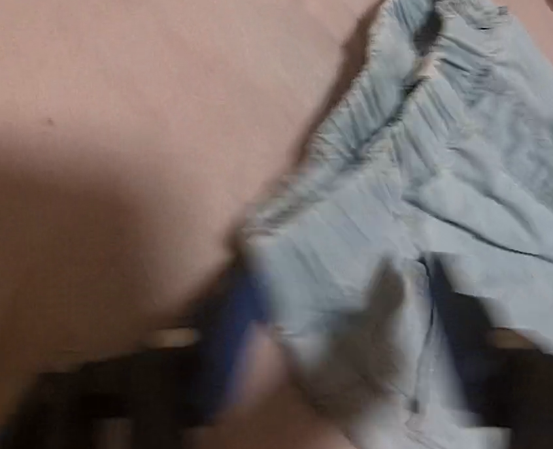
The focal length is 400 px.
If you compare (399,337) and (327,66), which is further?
(327,66)

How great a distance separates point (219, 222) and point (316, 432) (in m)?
0.075

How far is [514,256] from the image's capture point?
0.171 m

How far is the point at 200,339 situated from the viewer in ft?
0.267

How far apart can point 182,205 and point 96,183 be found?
0.027 m

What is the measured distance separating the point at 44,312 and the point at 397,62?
158 mm

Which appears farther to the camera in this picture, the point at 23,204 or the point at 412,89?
the point at 412,89

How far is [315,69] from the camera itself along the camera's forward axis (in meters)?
0.154

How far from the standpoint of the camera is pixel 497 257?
16.6 centimetres

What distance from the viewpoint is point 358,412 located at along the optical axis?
0.123 m

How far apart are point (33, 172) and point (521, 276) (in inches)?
8.17

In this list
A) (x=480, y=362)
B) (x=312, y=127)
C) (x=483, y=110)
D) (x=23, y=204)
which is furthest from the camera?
(x=483, y=110)

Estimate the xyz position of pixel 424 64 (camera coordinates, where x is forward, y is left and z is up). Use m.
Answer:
(0.154, -0.063, 0.069)

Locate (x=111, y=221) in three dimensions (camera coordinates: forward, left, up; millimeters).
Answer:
(107, 47, -1)

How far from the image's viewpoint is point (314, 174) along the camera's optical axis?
0.129 metres

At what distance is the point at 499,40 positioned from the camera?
0.170 metres

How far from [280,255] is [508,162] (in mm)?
136

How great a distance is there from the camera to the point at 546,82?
0.604 feet

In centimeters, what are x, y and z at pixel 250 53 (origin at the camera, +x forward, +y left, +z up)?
(14.1, 1.1, 6.4)

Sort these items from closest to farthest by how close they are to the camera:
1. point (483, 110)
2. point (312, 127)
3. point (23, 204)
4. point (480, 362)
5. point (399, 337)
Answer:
point (480, 362) < point (23, 204) < point (399, 337) < point (312, 127) < point (483, 110)

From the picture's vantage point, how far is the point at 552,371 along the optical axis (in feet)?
0.193

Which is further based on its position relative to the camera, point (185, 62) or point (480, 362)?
point (185, 62)

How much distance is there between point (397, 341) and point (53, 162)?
0.387 ft
